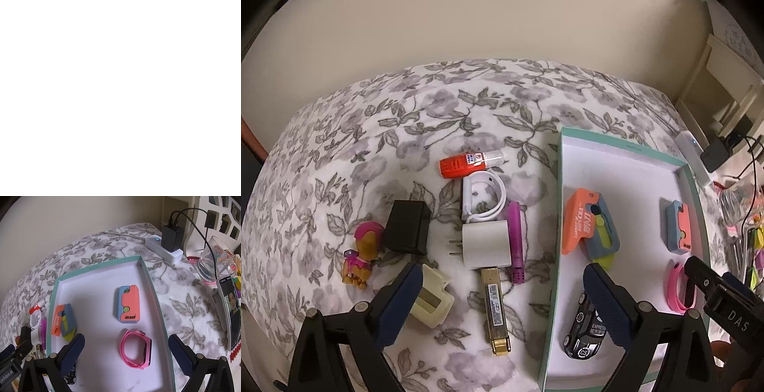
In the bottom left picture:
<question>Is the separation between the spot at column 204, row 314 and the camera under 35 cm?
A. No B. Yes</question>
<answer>B. Yes</answer>
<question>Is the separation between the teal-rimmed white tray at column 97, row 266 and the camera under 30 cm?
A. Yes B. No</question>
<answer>A. Yes</answer>
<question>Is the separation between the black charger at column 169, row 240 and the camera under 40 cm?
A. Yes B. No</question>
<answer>A. Yes</answer>
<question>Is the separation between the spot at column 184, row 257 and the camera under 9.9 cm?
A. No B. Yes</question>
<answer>A. No</answer>
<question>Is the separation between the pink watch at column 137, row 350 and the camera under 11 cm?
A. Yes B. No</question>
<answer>B. No</answer>
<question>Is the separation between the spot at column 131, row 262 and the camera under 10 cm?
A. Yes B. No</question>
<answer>B. No</answer>
